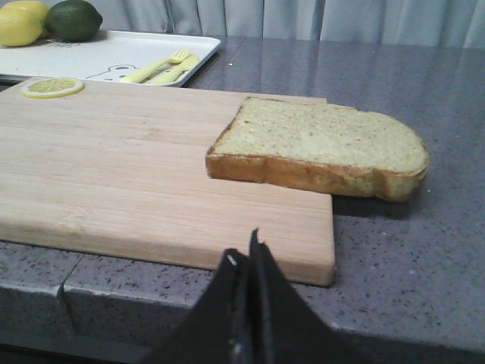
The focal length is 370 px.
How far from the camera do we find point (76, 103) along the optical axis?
35.9cm

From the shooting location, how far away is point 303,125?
11.28 inches

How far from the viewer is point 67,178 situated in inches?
9.67

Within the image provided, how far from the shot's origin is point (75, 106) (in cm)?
35.3

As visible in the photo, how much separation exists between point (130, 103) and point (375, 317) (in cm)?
28.9

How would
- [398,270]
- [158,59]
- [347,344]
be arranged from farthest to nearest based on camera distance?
1. [158,59]
2. [398,270]
3. [347,344]

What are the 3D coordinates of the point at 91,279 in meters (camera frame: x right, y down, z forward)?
(-0.076, 0.055, 0.194)

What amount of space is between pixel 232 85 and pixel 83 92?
177 mm

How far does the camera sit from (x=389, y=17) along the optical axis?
26.45 inches

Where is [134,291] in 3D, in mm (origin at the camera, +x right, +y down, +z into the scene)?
(-53, 59, 188)

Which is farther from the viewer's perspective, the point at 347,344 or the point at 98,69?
the point at 98,69

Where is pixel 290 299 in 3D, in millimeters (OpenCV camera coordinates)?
(11, 28, 82)

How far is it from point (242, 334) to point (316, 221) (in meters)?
0.13

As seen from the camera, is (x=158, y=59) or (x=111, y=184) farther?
(x=158, y=59)

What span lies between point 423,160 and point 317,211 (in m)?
0.08

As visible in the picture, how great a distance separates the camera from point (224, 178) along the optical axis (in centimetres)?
24.9

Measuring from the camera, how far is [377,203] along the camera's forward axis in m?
0.26

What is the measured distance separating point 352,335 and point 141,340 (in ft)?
0.35

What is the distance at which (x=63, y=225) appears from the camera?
0.21 meters

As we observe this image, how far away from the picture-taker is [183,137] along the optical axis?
30.3cm

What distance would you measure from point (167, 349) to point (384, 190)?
0.646 feet

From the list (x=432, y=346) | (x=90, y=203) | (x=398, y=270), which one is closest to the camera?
(x=432, y=346)

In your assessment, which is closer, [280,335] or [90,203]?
[280,335]
